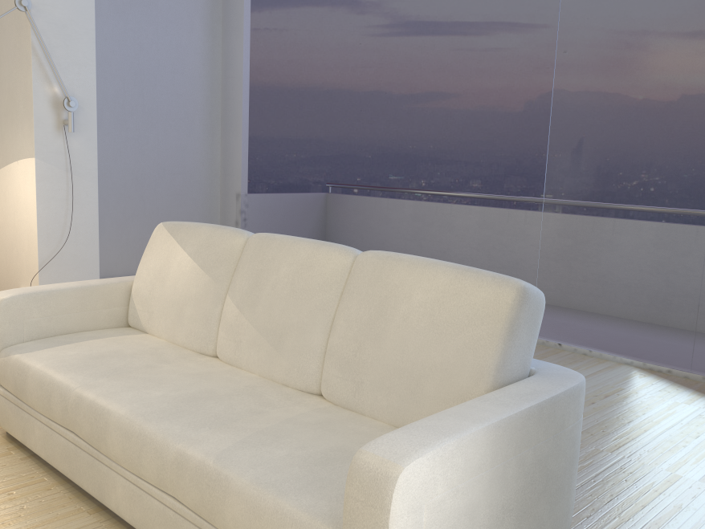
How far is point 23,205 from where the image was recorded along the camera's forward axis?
3857 millimetres

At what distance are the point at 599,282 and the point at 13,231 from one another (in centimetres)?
345

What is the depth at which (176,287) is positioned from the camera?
2885mm

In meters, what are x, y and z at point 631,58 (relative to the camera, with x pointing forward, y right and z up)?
(4.13, 1.60, 1.18)

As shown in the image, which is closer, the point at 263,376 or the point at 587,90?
the point at 263,376

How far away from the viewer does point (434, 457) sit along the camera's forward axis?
146 centimetres

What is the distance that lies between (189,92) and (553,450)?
5461 millimetres

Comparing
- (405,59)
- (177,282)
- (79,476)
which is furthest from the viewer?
(405,59)

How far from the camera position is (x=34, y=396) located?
2.50 meters

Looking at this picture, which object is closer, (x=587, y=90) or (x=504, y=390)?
(x=504, y=390)

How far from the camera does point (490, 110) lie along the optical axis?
31.9ft

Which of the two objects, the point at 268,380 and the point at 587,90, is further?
the point at 587,90

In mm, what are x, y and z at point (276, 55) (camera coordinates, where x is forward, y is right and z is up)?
(9780, -1041, 2859)

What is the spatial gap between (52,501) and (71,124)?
216cm

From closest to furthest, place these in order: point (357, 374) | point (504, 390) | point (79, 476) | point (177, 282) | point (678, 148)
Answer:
point (504, 390), point (357, 374), point (79, 476), point (177, 282), point (678, 148)

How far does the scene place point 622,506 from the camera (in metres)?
2.46

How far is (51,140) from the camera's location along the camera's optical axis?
376cm

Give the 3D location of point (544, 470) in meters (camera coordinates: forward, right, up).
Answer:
(1.84, 0.49, -0.53)

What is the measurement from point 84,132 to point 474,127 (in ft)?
22.1

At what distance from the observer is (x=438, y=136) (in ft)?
32.2

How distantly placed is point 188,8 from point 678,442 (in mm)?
5344

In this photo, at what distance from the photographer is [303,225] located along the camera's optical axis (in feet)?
23.9

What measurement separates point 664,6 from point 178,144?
13.6ft
